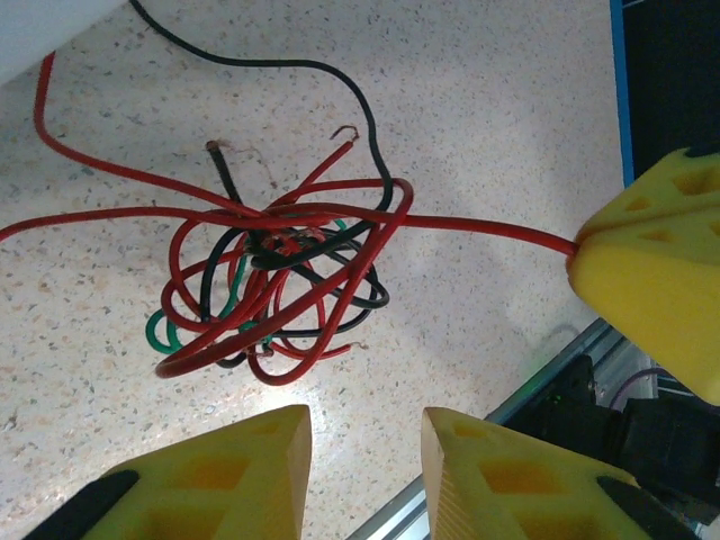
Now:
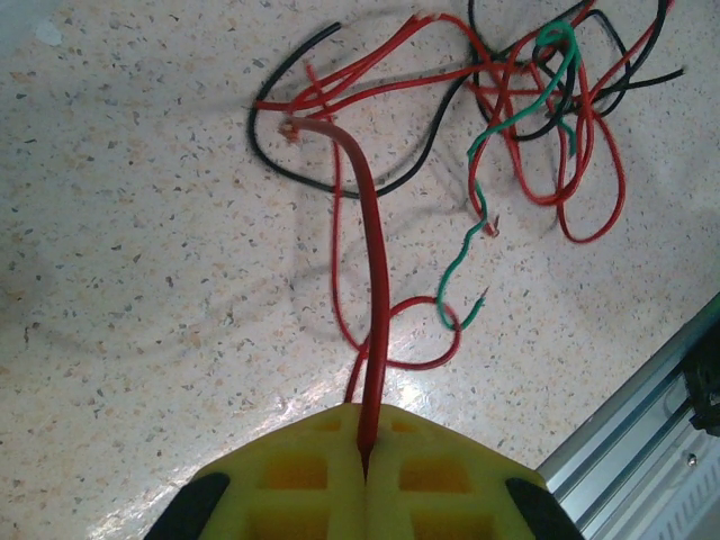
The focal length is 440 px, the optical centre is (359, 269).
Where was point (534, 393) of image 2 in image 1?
[339, 481]
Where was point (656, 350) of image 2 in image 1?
hidden
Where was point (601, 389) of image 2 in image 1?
[404, 475]
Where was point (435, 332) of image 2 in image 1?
hidden
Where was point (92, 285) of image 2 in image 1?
out of view
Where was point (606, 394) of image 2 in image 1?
[409, 479]
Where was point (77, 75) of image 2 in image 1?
out of view
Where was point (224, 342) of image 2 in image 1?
[1, 447]
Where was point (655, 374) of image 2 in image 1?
hidden
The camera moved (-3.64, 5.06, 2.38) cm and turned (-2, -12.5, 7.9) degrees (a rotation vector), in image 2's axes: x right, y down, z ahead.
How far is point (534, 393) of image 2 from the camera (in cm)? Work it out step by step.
In image 1: (339, 481)
Lens distortion: small
Corrected for the turn = (339, 481) rotated by (2, 12.5, -7.9) degrees = (464, 461)
Parallax in x = 464 − 534 = -70 px
Pixels from centre = 464 − 359 = 105 px
Depth = (focal length × move right − pixels from centre × move ahead) / parallax = (440 × (-3.64) − 105 × 2.38) / (-70) = (-1601.6 − 249.9) / (-70) = -1851.5 / (-70) = 26.4 cm
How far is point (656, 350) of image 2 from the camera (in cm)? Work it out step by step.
In image 1: hidden, so can't triangulate
Depth ≈ 31.0 cm
